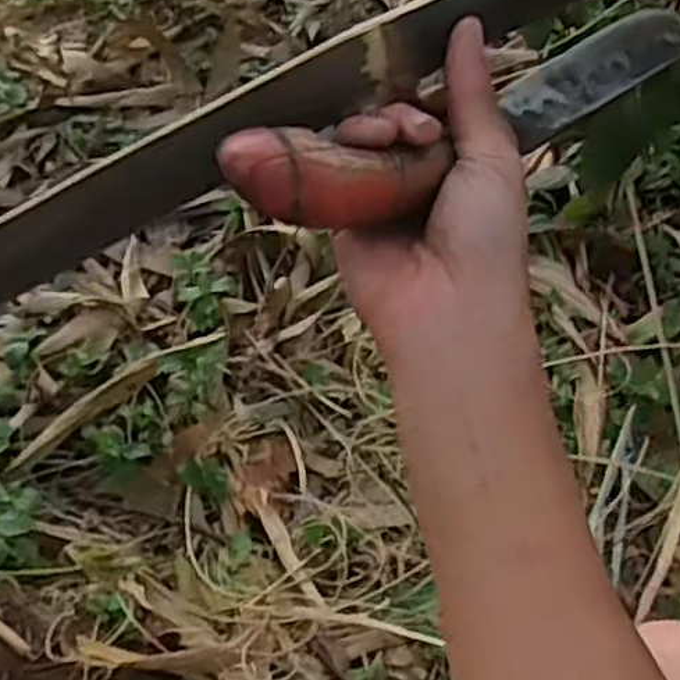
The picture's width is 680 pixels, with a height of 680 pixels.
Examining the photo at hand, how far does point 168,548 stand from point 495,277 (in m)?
0.63

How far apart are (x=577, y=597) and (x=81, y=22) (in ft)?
4.47

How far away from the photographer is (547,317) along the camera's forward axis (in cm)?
103.6

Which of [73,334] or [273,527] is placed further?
[73,334]

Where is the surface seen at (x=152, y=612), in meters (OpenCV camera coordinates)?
(-0.163, 0.236, 0.793)

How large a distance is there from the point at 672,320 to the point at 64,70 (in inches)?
36.25

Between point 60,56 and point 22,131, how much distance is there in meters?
0.18

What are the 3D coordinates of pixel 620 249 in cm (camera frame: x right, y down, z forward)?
(34.8, -11.2, 112.9)

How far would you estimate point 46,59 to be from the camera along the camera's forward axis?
1.37 m

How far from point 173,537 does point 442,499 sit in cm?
59.4

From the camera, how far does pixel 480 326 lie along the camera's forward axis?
34.2cm

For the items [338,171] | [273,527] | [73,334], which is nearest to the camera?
[338,171]

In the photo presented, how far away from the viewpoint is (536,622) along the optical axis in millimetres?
334

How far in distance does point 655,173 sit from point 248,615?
763 mm

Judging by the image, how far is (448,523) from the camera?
1.136 feet

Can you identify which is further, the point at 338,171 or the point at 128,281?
the point at 128,281

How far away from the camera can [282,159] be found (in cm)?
33.1

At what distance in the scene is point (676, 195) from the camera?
120.5cm

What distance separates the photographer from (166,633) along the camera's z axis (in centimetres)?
77.3

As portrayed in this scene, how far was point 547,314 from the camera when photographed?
1.04m

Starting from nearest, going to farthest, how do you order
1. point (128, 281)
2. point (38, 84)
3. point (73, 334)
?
1. point (73, 334)
2. point (128, 281)
3. point (38, 84)

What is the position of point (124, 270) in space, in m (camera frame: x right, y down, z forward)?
(-0.262, -0.084, 1.116)

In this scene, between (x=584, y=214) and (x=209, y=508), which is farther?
(x=584, y=214)
